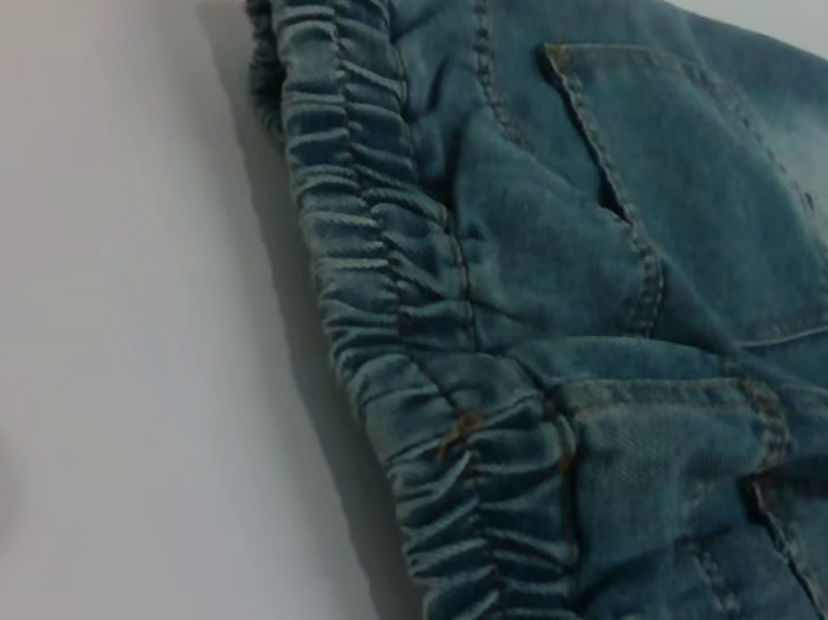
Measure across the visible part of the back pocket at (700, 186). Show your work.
Real size ≈ 13.2 cm
Endpoints: (604, 46), (803, 335)
Size in the image = √((803 − 604)² + (335 − 46)²) = 351 px
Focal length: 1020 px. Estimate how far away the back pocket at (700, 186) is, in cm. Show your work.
Distance = focal length × real size / size in the image = 1020 × 13.2 / 351 = 38.4 cm
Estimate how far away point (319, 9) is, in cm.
27.7
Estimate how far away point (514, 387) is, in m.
0.254
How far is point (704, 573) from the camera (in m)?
0.299
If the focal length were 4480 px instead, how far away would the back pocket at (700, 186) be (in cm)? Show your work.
Distance = focal length × real size / size in the image = 4480 × 13.2 / 351 = 168.5 cm
